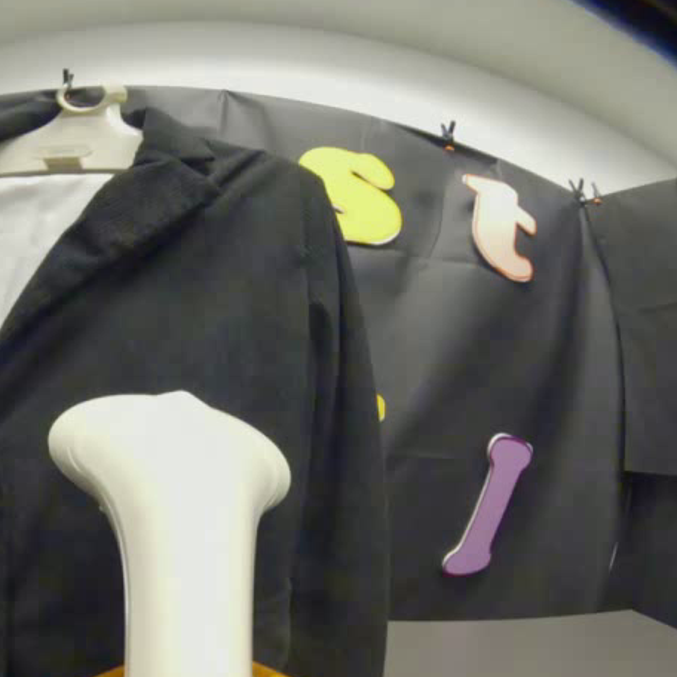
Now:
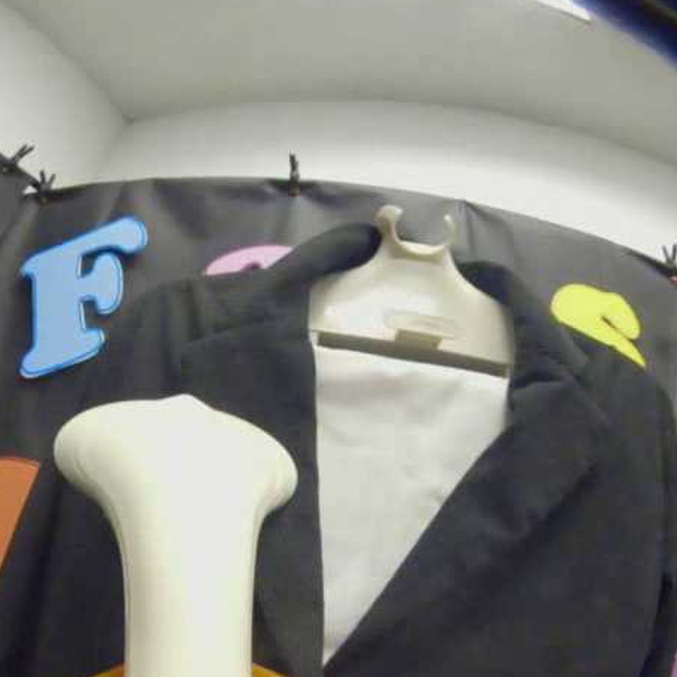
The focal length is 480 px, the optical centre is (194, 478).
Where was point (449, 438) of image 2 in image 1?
[66, 214]
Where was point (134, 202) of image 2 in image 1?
out of view
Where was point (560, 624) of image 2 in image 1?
[178, 332]
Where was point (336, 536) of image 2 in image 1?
out of view
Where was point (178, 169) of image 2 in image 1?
out of view
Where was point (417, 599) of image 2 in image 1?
[27, 316]
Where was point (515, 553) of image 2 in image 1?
[112, 276]
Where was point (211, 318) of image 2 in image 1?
out of view
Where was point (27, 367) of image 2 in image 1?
out of view
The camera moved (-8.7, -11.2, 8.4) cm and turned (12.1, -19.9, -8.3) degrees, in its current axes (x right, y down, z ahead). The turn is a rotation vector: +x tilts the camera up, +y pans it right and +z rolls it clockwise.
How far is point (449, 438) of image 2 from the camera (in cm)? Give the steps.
Match in image 1: (66, 214)
Lens distortion: too large to triangulate
Depth: about 20.7 cm
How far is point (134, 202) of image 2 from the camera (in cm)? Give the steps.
Match in image 1: out of view, so can't triangulate
Depth: about 77.4 cm
